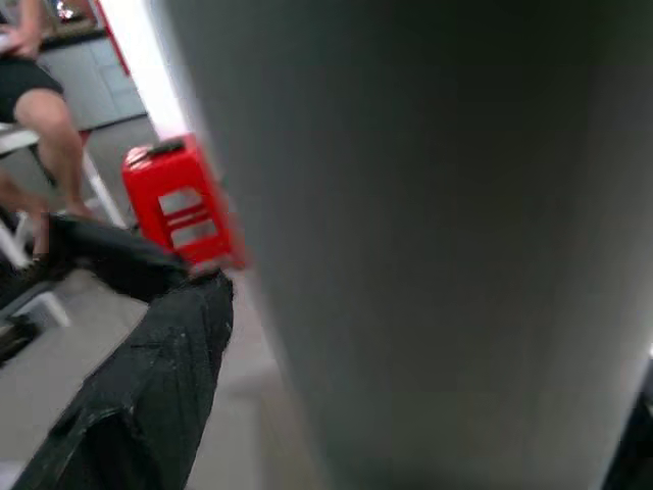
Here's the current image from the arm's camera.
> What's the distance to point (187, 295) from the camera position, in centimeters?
Depth: 8.9 centimeters.
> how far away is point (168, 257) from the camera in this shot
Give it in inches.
Somewhere near 5.5 inches.
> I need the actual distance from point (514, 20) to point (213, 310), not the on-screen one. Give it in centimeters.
Roughly 7.5 centimeters in a straight line.
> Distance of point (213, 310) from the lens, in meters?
Estimated at 0.088 meters.
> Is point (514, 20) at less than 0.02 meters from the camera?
no
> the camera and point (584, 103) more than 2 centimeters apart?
yes
